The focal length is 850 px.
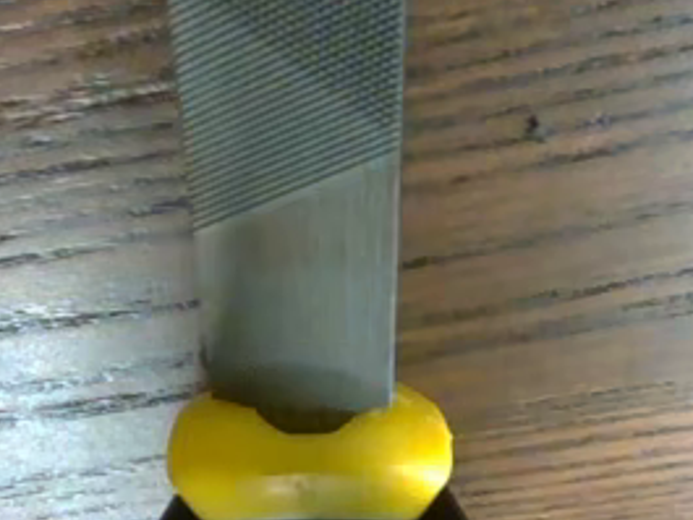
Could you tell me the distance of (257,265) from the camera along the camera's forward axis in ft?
0.230

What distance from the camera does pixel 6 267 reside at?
7.5 centimetres

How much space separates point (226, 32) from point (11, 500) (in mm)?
61

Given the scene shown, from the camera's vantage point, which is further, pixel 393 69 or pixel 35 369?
pixel 35 369

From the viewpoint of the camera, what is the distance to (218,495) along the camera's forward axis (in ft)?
0.246

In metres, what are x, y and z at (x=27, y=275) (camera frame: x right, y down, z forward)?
(-0.029, 0.001, 0.075)

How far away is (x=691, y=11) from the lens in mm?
64

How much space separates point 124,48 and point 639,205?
0.147ft

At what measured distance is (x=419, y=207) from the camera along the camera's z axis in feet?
0.240

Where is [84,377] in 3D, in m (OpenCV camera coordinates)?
(-0.026, 0.011, 0.083)

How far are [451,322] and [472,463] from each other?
0.79 inches

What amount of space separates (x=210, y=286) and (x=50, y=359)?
0.068ft

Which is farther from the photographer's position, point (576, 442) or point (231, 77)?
point (576, 442)

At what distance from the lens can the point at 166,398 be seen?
8.5 cm

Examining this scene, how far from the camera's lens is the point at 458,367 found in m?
0.084

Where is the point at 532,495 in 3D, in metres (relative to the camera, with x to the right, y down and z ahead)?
(0.021, 0.026, 0.096)

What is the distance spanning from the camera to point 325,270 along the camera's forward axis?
7.0 cm

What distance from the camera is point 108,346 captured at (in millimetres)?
81

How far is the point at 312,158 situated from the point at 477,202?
0.016 meters

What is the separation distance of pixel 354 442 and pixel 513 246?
0.073ft
